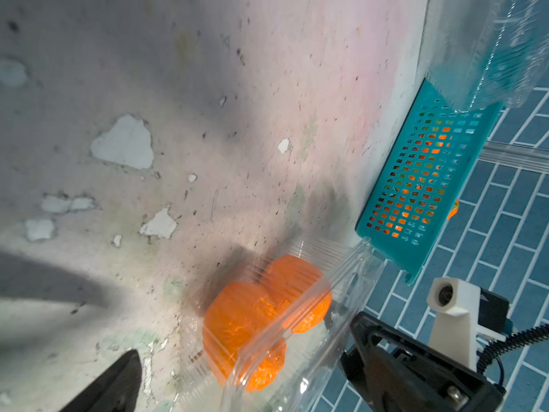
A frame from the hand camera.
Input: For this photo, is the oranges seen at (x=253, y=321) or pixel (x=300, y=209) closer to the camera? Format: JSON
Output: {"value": "oranges seen at (x=253, y=321)"}
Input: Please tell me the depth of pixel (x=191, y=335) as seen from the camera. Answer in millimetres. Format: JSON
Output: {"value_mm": 138}
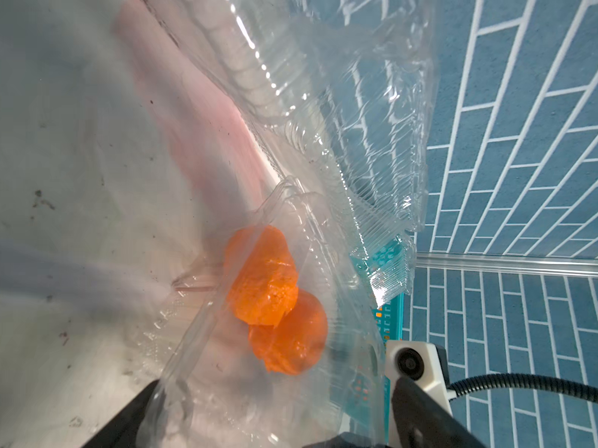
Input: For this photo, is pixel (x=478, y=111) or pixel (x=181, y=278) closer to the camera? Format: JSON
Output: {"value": "pixel (x=181, y=278)"}
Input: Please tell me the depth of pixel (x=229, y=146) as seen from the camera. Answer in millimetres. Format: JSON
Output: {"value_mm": 179}
